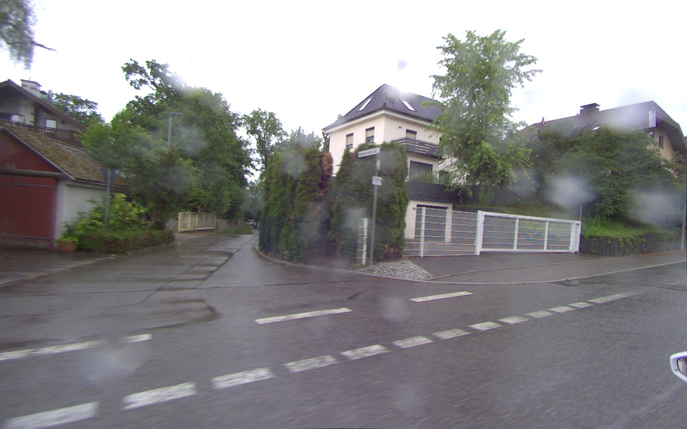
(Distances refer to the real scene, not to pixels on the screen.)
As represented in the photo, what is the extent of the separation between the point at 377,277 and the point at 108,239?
366 inches

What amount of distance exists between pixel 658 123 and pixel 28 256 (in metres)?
48.5

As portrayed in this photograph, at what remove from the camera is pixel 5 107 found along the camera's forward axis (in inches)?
1278

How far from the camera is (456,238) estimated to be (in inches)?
449

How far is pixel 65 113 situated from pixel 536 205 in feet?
128

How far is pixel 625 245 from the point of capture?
14.9 meters

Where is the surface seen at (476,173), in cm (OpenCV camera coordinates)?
(809, -259, 2180)

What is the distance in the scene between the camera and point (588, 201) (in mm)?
18742

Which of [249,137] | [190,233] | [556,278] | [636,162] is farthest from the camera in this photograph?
[249,137]

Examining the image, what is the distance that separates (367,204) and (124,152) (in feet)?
44.5

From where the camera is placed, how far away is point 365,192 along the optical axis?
31.4 ft

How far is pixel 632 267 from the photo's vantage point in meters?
11.1

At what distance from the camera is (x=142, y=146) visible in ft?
48.0

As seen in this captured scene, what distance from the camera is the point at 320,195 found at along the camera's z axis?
10450 millimetres

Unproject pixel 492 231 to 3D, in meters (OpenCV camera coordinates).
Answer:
(5.18, 0.48, 12.42)

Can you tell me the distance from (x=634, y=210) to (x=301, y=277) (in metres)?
15.4

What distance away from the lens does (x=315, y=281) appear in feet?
33.5

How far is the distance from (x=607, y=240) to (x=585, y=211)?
1.90 metres

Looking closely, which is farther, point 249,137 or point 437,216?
point 249,137

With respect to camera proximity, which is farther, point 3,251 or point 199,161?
point 199,161

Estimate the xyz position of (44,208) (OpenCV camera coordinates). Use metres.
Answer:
(-9.61, -0.25, 11.22)

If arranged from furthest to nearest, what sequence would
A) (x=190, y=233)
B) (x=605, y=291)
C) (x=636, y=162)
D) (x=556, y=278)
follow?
(x=190, y=233)
(x=636, y=162)
(x=556, y=278)
(x=605, y=291)
